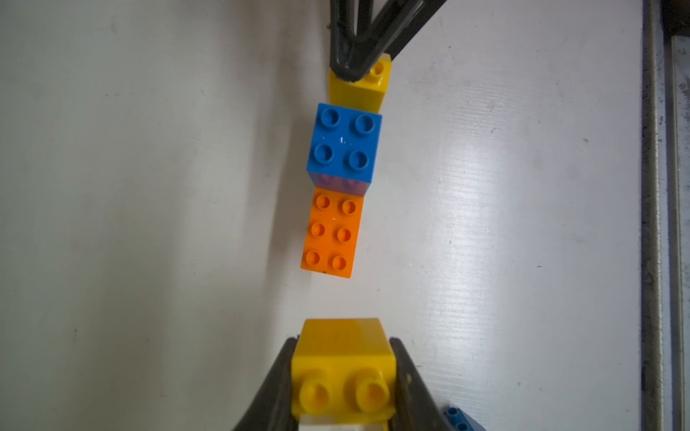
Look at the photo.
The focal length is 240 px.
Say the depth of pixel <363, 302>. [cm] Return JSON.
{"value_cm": 20.0}
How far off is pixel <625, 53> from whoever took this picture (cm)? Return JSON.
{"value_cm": 21.7}
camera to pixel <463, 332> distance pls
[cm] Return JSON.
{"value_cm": 19.9}
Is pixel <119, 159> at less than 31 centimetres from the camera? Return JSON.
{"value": true}
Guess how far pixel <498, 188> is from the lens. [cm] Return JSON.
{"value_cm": 20.8}
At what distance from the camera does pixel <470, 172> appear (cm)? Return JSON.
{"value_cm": 20.9}
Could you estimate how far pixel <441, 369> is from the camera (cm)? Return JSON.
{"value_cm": 19.7}
